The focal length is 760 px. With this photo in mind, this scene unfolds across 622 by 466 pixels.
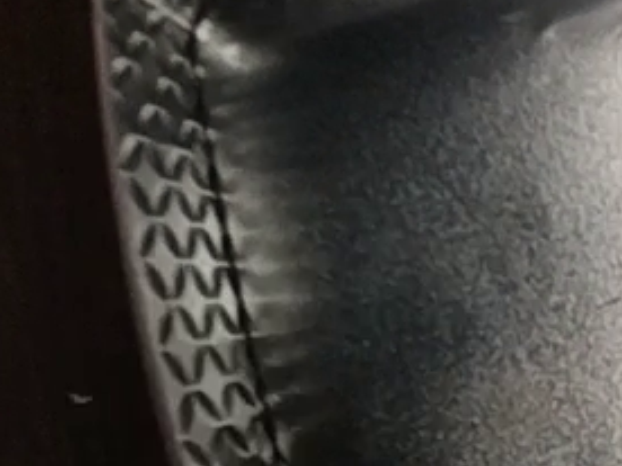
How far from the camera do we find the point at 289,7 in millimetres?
182

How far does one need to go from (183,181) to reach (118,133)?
2.6 centimetres

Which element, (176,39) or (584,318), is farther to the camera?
(176,39)

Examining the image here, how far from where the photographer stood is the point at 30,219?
0.21m

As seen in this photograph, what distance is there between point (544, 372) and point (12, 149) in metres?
0.16

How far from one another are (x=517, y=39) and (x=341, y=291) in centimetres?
7.0

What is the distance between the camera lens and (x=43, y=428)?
20.2 cm

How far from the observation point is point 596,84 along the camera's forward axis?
0.16 m

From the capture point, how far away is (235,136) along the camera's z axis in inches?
7.26

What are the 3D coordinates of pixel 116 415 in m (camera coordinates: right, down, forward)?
(-0.053, 0.048, 0.194)

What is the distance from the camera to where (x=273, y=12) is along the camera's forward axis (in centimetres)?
18.3

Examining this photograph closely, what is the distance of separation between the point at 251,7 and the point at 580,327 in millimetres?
110

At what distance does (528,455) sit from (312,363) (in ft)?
0.18

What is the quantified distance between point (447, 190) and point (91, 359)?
10.4cm

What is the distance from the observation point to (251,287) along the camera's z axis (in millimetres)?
180

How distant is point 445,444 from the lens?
0.16 metres

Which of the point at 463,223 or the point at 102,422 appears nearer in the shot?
the point at 463,223

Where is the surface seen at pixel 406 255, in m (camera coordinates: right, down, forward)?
(0.021, 0.005, 0.169)

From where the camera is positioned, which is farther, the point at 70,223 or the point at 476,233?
the point at 70,223

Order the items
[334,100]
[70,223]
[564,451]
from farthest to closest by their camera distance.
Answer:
[70,223]
[334,100]
[564,451]

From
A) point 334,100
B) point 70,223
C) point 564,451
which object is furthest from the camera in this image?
point 70,223

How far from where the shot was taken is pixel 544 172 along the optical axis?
160mm

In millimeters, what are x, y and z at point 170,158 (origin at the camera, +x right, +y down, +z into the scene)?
(-31, -16, 164)
